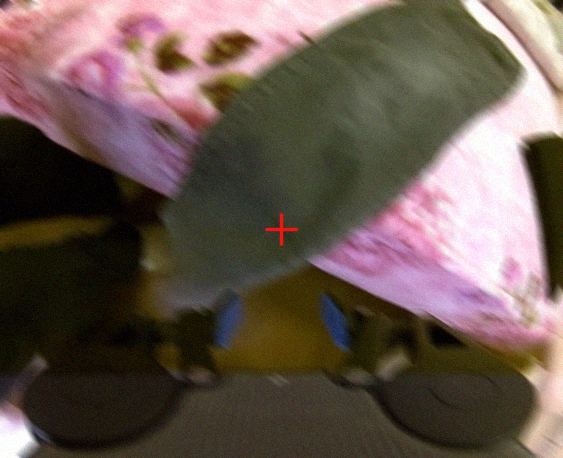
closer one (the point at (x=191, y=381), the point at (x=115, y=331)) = the point at (x=191, y=381)
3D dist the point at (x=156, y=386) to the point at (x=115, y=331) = 40 millimeters
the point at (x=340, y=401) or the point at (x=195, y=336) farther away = the point at (x=195, y=336)
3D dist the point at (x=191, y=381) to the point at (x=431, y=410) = 54 millimeters
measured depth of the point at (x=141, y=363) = 57 millimeters
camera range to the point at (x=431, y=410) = 40 millimeters
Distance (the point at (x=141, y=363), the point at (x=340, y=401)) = 49 millimeters
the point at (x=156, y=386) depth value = 50 millimeters
